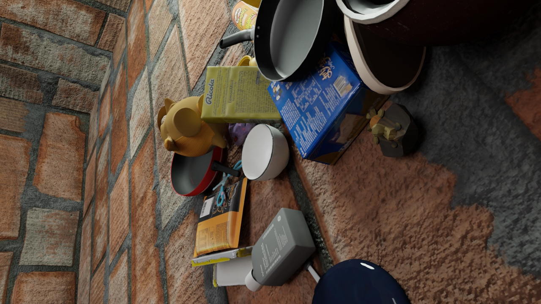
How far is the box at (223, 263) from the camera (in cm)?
82.8
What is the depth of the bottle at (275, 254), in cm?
69.1
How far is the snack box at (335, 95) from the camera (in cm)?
66.8
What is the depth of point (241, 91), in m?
0.799
